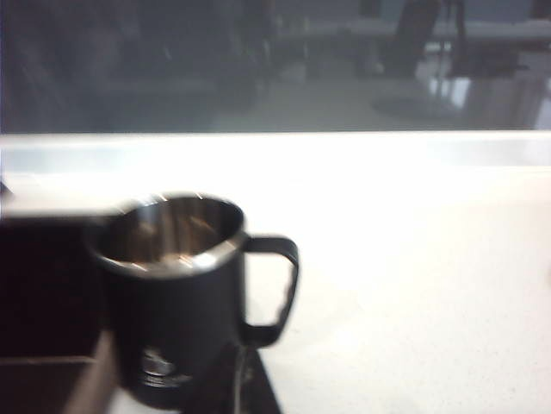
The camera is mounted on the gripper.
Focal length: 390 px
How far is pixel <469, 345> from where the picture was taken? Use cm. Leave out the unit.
28.5

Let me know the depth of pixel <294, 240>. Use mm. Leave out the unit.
411

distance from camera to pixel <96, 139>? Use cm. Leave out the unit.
53.8

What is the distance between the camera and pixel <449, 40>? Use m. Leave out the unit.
0.525

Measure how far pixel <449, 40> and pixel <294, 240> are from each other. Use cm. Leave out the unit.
35.0

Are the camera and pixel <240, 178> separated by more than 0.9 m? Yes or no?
No.

